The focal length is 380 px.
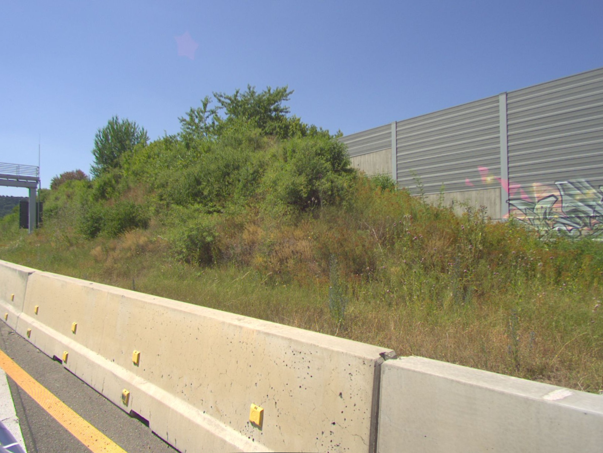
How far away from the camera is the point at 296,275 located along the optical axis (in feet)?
28.2

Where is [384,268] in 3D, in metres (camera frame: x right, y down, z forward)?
(1.75, 0.87, 8.11)

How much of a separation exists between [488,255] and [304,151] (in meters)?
5.54

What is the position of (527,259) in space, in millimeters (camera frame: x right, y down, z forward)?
(4593, 647, 7966)

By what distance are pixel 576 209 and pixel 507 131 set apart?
3.04 metres

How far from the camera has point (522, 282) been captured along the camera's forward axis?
277 inches

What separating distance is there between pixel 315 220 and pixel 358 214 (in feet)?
4.44

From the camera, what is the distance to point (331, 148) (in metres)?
12.6

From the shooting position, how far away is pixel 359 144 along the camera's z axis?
16682 millimetres

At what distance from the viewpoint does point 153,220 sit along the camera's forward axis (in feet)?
50.0

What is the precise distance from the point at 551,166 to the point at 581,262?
16.3 feet

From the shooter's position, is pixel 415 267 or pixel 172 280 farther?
pixel 172 280

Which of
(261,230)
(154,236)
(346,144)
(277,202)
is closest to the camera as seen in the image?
(261,230)

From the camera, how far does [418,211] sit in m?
10.4

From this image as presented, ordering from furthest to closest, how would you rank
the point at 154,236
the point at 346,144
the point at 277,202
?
the point at 154,236
the point at 346,144
the point at 277,202

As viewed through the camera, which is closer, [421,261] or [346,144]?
[421,261]

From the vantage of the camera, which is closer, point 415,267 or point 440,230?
point 415,267

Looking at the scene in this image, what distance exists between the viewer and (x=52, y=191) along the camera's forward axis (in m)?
73.5

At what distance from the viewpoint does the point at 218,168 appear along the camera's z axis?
14352 millimetres

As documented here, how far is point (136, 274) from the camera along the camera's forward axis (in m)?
12.1

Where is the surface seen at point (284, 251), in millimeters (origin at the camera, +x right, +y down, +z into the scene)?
(-429, 618, 9455)

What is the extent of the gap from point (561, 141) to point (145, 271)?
43.3 feet

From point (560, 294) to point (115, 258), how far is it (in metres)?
13.5
